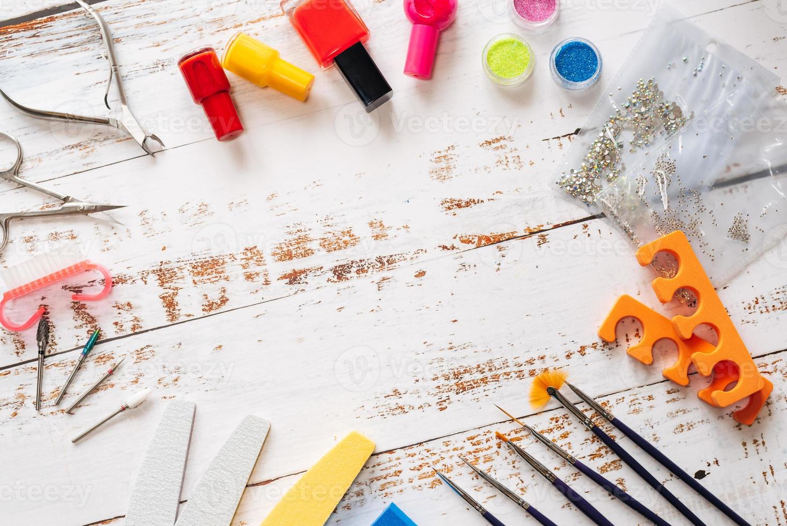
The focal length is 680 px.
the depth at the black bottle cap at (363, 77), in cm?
Maybe 34.4 centimetres.
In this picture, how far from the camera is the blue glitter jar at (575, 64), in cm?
I'd say 35.2 centimetres.
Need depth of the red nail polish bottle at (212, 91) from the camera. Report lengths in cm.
About 34.1 centimetres.
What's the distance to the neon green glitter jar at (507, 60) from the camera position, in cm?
35.2 centimetres from the camera.
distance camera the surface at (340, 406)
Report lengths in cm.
About 35.3 centimetres from the camera.
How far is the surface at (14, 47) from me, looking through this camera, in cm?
Roughly 35.9 centimetres from the viewpoint.
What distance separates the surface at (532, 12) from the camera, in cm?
It's roughly 35.4 centimetres from the lens.
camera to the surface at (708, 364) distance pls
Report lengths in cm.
Looks like 33.9 centimetres.
